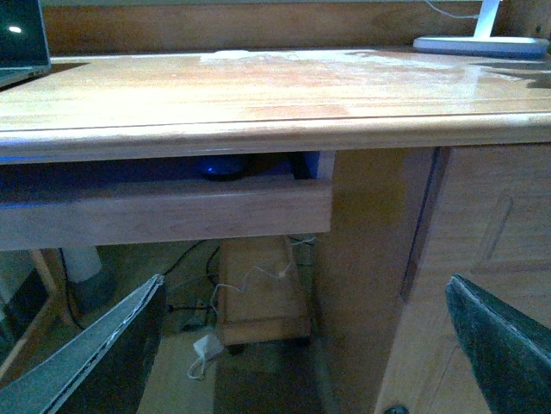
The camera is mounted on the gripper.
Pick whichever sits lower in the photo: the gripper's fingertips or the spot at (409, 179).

the gripper's fingertips

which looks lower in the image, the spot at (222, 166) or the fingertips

the fingertips

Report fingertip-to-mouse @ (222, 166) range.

20.7cm

